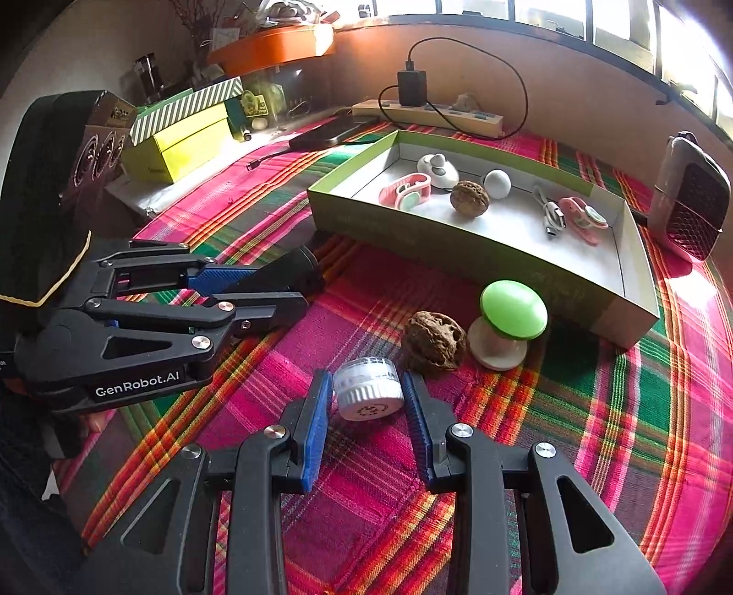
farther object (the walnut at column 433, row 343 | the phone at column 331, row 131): the phone
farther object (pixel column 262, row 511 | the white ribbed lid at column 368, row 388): the white ribbed lid at column 368, row 388
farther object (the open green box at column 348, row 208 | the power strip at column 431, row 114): the power strip
